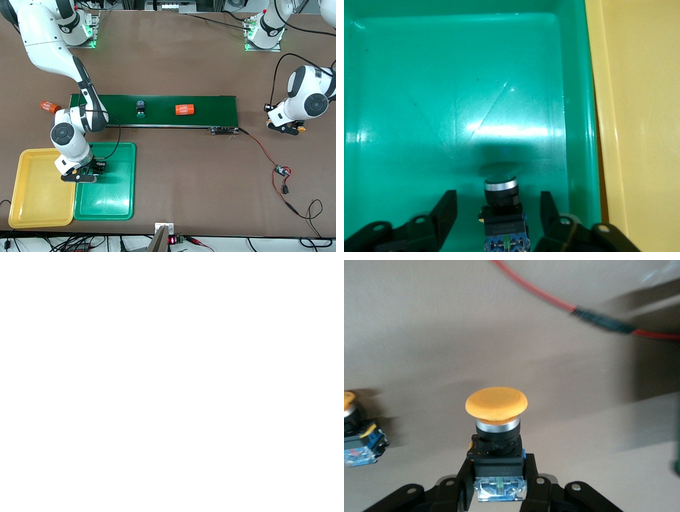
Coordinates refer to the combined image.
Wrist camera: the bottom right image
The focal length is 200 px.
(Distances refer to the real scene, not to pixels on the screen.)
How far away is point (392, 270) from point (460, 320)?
6.6 cm

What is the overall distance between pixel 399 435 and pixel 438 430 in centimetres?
4.8

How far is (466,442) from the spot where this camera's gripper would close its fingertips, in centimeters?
9.7

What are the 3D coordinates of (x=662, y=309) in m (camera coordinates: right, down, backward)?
(0.137, -0.073, -0.186)

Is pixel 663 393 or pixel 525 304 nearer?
pixel 525 304

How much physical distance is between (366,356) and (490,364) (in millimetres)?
123

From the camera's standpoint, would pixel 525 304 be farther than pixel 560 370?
No

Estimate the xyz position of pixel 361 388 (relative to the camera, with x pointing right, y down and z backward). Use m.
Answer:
(-0.162, 0.001, -0.215)

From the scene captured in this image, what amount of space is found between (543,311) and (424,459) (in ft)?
0.744

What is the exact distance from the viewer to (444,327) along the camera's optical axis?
191mm

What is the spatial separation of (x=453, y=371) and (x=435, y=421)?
68 millimetres

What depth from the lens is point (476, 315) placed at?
18.8cm

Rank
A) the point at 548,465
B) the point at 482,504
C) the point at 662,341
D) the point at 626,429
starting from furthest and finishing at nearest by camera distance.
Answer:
1. the point at 482,504
2. the point at 548,465
3. the point at 626,429
4. the point at 662,341

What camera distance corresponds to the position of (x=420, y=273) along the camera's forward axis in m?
0.171

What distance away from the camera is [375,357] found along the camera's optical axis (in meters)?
0.201

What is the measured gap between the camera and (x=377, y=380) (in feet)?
0.694

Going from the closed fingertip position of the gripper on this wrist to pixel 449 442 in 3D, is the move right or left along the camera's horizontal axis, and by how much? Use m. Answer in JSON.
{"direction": "left", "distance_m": 0.068}

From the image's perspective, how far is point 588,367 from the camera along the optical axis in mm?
212

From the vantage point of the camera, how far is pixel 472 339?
0.197 m

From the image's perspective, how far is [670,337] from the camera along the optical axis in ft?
0.638

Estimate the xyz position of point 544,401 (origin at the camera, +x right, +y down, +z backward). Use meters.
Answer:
(0.034, 0.015, -0.228)

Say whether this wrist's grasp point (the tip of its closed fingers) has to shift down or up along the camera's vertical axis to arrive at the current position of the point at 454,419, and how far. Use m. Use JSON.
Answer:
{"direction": "up", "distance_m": 0.026}

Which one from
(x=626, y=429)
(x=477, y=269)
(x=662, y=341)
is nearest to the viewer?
(x=477, y=269)

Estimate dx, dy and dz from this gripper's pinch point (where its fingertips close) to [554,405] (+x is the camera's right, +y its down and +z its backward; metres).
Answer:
(0.057, -0.043, -0.066)

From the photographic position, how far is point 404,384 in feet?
0.703

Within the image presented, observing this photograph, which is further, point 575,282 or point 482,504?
point 482,504

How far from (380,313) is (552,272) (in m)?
0.158
